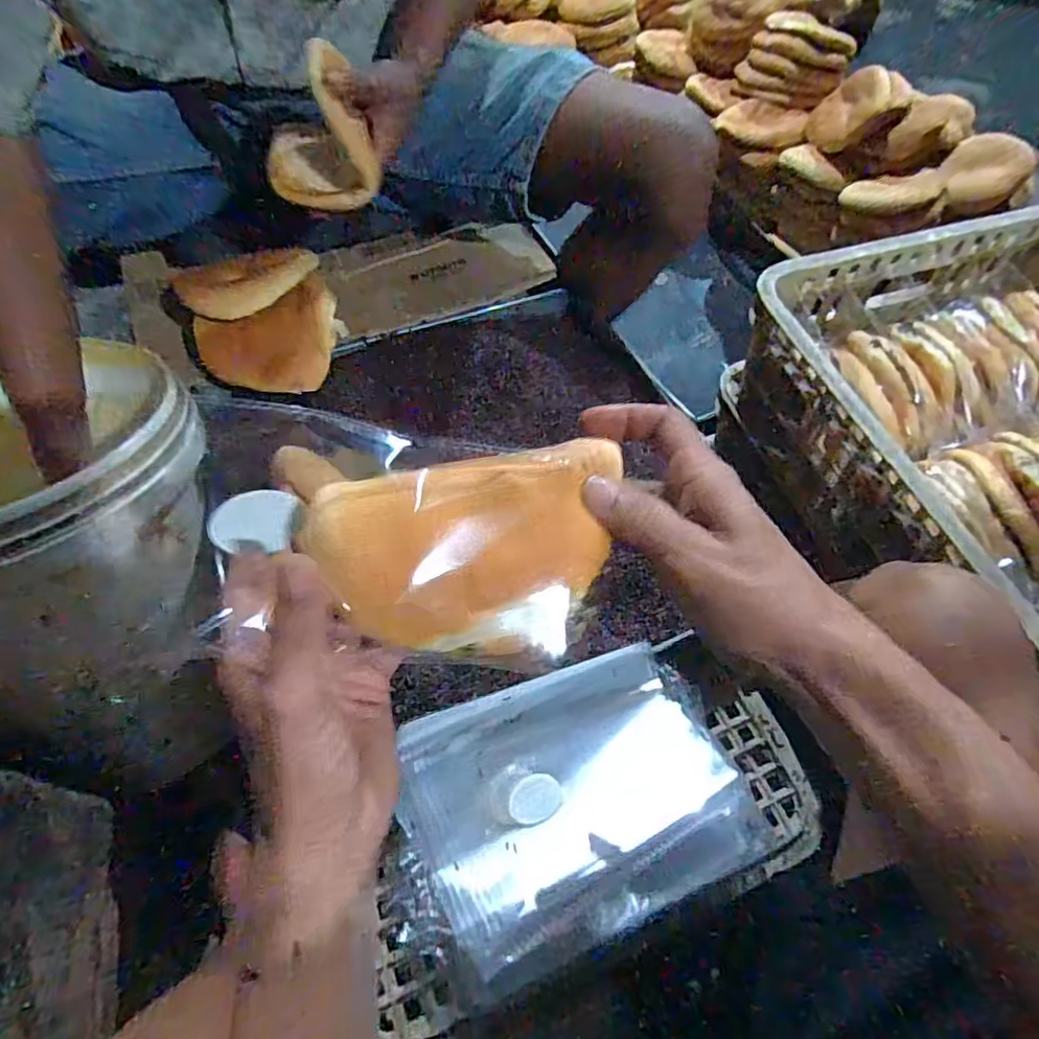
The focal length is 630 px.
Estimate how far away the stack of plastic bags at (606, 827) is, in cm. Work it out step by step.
Endpoints: (412, 928), (727, 756)
True span: about 26.2 cm
Apparent span = sqrt((727 - 412)^2 + (928 - 756)^2) = 359 px
Depth = focal length * true span / apparent span = 630 * 26.2 / 359 = 46.0 cm
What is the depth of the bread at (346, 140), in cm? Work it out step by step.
Endpoints: (322, 38), (322, 211)
True span: about 15.0 cm
Apparent span = 211 - 38 = 173 px
Depth = focal length * true span / apparent span = 630 * 15.0 / 173 = 54.6 cm
